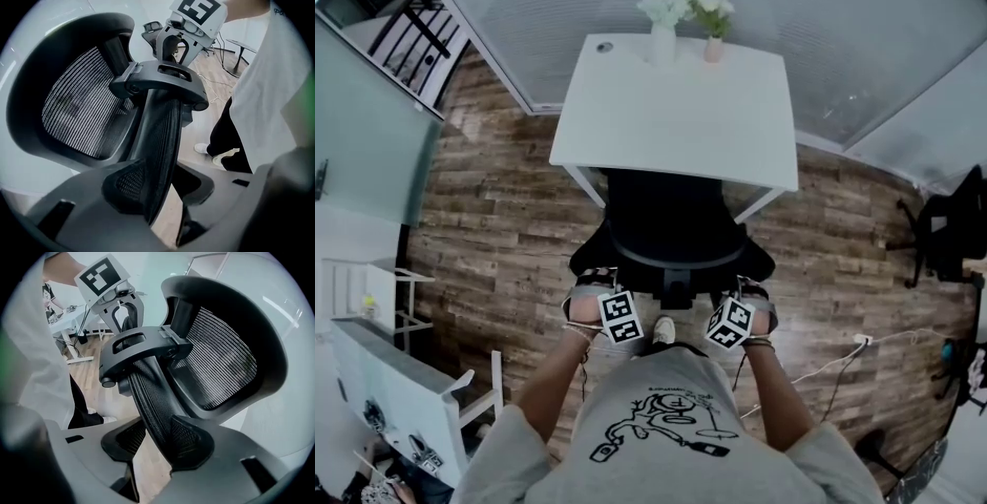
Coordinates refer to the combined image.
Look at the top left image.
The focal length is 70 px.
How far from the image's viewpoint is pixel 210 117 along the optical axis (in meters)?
0.85

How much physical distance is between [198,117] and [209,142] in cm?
34.0

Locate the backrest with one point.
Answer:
[160,142]

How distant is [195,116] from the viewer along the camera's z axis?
0.90 m

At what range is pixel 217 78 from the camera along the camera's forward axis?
1.06m

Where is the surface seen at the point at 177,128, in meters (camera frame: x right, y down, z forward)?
(0.025, 0.005, 0.093)

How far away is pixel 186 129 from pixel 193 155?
0.31 m

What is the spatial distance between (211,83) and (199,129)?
938 mm

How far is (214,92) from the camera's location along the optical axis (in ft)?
3.17

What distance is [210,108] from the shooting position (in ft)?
2.96

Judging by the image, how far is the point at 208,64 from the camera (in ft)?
4.18

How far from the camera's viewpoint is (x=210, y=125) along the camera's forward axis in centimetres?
81.5

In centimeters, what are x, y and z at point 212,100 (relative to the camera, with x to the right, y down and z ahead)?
(81.5, -37.1, 94.0)

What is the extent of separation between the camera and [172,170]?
2.97 inches
